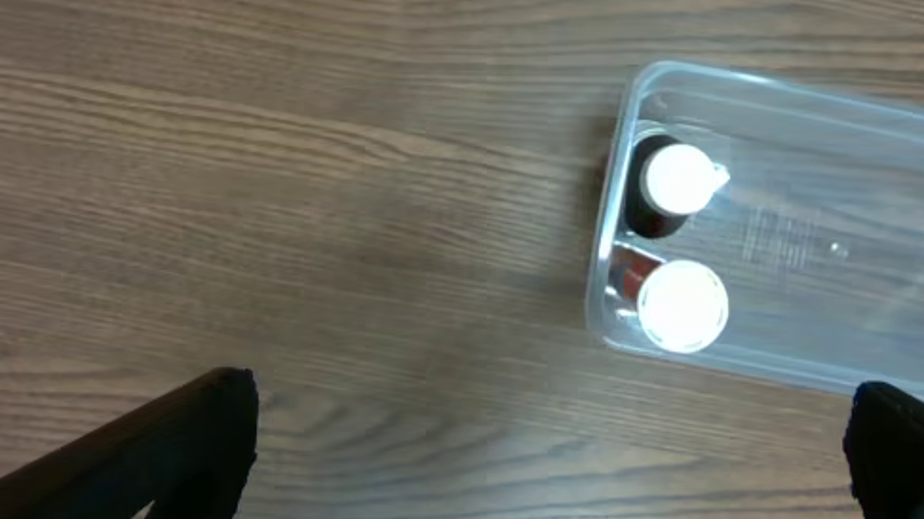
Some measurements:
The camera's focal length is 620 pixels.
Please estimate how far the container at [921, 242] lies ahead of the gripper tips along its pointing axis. Close to 257 mm.
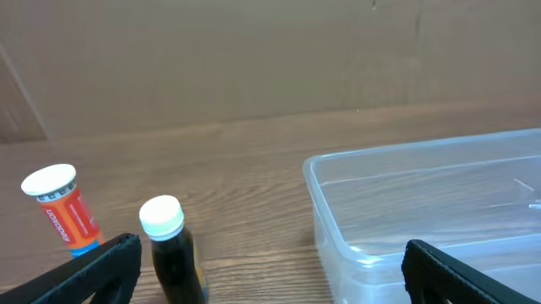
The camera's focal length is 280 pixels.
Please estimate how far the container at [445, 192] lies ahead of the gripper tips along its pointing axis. Close to 206 mm.
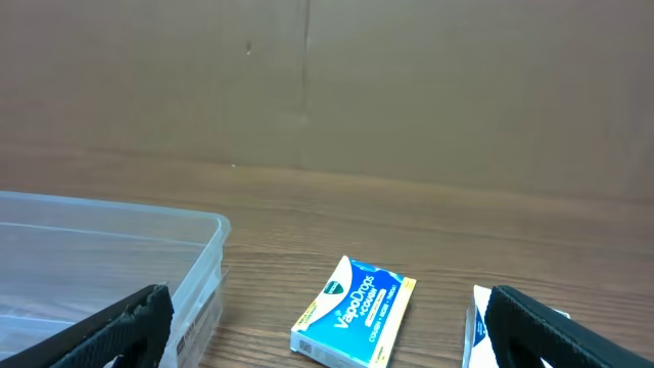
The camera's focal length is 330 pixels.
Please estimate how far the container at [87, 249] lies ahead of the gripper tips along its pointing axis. Close to 204 mm.
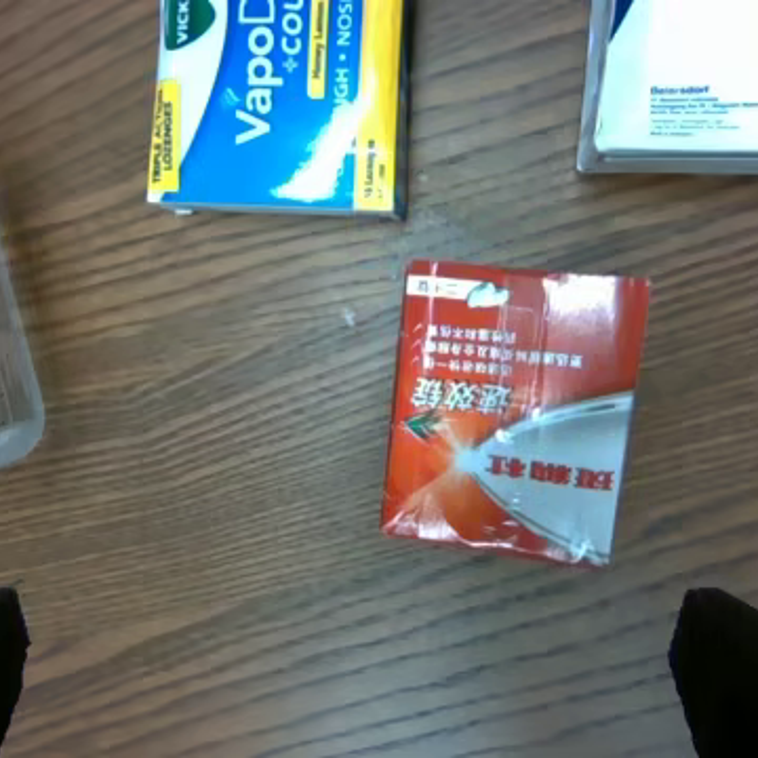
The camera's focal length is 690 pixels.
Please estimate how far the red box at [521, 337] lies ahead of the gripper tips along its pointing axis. Close to 116 mm.
